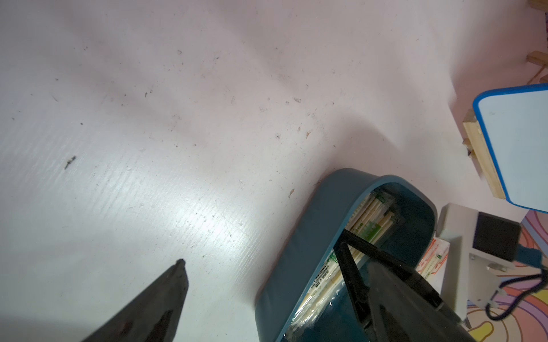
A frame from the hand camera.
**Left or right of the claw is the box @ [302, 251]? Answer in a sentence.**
Relative to my fingers, the box @ [302, 251] is on my right.

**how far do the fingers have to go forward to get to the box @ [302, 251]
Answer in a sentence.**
Along where the gripper points, the separation between its tips and the box @ [302, 251] is 77 millimetres.

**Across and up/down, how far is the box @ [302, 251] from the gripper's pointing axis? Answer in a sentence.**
To line the gripper up with the box @ [302, 251] in its own frame, it should move 29 millimetres right and 72 millimetres down.

